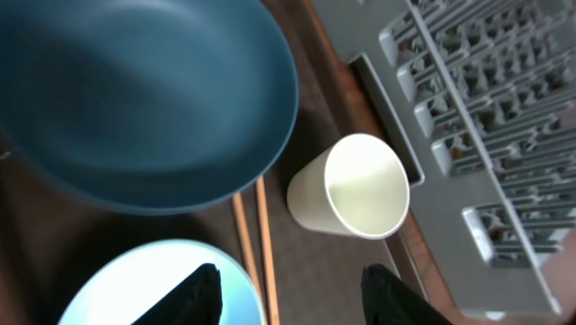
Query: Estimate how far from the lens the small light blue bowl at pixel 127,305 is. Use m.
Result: 0.224m
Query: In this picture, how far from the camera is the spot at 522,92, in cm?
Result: 50.5cm
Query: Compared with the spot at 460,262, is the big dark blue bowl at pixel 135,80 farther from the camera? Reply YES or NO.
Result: NO
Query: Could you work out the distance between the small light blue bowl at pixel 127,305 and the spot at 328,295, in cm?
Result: 16.3cm
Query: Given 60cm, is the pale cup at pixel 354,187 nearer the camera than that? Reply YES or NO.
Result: YES
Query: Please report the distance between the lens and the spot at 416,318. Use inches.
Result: 2.4in
